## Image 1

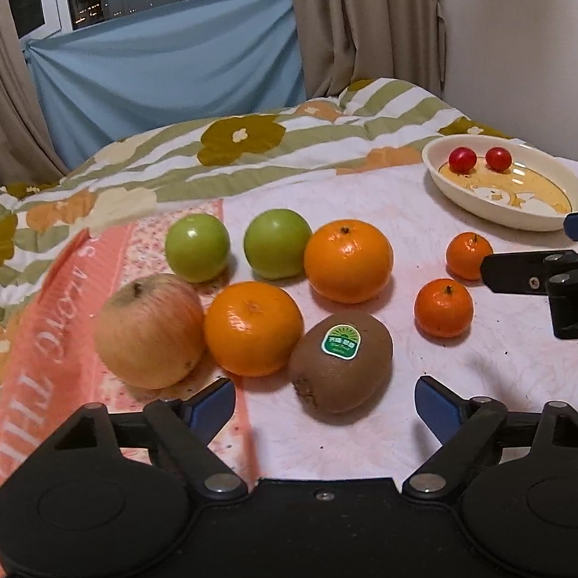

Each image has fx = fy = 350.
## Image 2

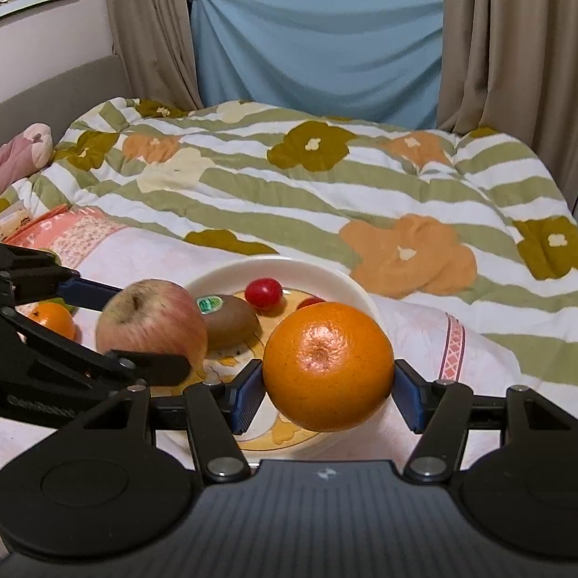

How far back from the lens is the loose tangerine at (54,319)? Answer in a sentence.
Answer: The depth of the loose tangerine at (54,319) is 25.7 cm.
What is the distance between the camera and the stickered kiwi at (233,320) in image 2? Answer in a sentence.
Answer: Seen from the camera, the stickered kiwi at (233,320) in image 2 lies at a depth of 26.8 cm.
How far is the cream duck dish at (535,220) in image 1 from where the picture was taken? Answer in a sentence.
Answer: The cream duck dish at (535,220) in image 1 lies at roughly 25.8 cm from the camera.
